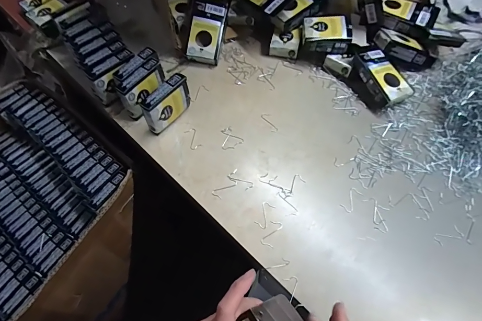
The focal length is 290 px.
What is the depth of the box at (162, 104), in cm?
41.7
